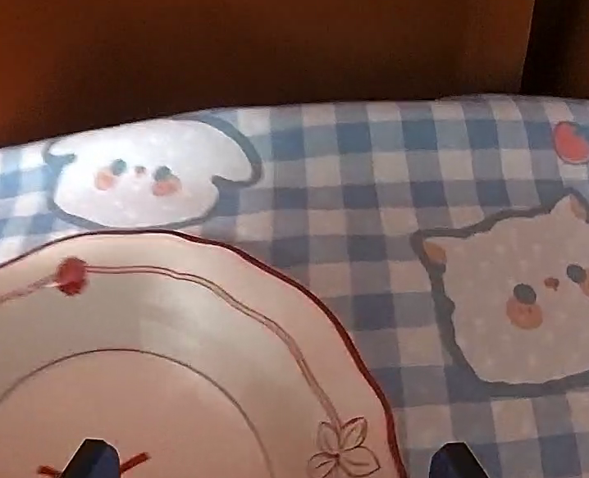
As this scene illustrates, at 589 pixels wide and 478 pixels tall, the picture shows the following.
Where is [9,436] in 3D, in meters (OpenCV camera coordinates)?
(-0.097, 0.064, 0.142)

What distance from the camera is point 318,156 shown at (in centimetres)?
22.1

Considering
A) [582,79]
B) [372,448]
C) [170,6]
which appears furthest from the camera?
[582,79]

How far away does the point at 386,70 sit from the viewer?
0.230 metres

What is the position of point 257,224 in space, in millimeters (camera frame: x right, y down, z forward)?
(-15, -6, 205)

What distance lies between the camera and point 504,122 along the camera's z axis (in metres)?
0.218

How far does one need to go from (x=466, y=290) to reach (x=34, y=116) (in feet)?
0.770

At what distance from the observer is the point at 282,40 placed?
0.221 m

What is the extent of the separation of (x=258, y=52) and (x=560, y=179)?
0.493ft

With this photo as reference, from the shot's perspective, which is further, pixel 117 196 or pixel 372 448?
pixel 117 196

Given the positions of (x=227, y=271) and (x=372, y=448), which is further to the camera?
(x=227, y=271)

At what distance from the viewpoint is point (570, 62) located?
22.7 centimetres

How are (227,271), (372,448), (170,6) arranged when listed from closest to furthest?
(372,448) → (227,271) → (170,6)

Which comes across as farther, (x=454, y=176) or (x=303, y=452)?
(x=454, y=176)

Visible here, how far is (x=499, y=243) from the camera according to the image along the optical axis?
192mm

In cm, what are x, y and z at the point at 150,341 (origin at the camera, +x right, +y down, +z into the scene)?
(-4.6, 3.2, 15.3)

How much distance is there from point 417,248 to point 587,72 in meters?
0.149

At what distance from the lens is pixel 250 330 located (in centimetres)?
14.2

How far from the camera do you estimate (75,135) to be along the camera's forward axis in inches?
9.58

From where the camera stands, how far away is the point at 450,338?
0.166 metres

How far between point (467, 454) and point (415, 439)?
5.1cm

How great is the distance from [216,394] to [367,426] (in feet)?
0.164

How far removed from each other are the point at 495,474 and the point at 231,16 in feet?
0.683
